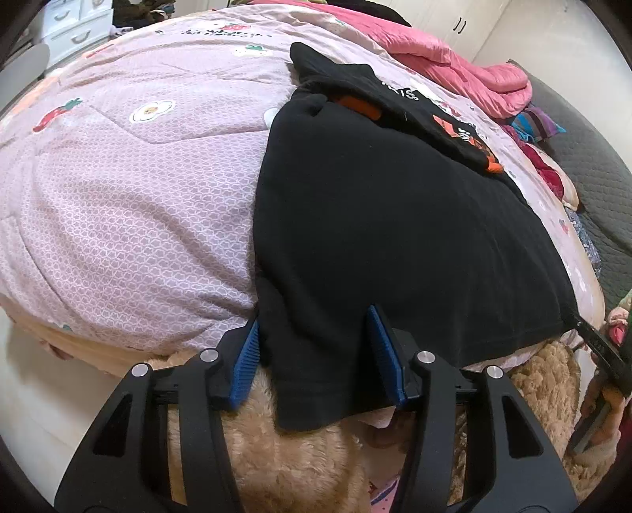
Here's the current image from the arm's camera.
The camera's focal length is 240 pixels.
### Depth to the point at [429, 271], please.
1: 12.7 cm 2: 6.2 cm
1

### what is distance of the point at [198, 309] to the camera
1: 21.3 cm 2: 10.0 cm
2

### I want to know how far the point at [304, 447] is from the camera.
1: 7.8 cm 2: 11.1 cm
1

### How far is the point at [198, 309] to the point at [442, 193]?
1: 17.2 cm 2: 2.5 cm 3: 9.1 cm 4: 4.8 cm
1

### What is the distance between the camera and the point at [371, 416]?
1: 7.1 cm 2: 11.4 cm 3: 4.4 cm 4: 18.2 cm
2

### What's the z-distance of the point at [442, 193] from the camera?
1: 15.9 cm 2: 31.5 cm
1

### does the camera sit more than 30 cm from the point at [254, 187]
1: Yes 2: No
2

### Along the viewing direction, how far away is the point at [301, 48]?
1: 16.5 cm 2: 25.3 cm 3: 38.8 cm
2

